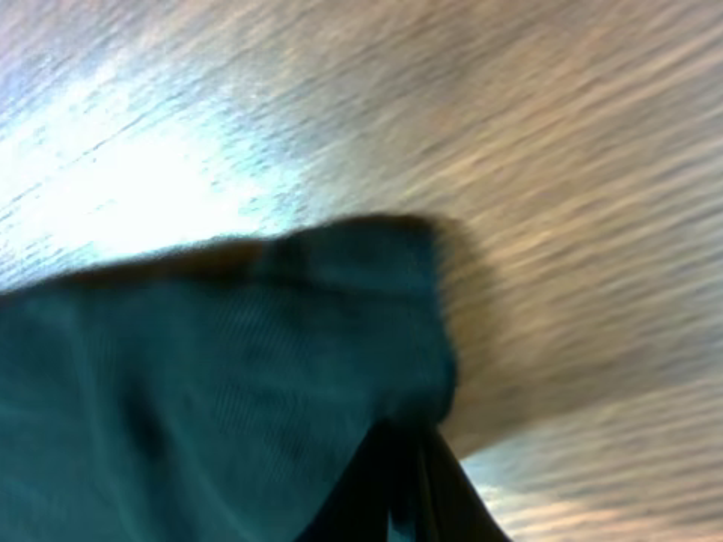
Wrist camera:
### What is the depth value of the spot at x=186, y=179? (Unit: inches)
3.4

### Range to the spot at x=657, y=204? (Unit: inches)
2.6

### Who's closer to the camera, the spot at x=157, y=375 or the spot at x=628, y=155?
spot at x=628, y=155

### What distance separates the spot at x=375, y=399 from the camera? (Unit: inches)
3.6

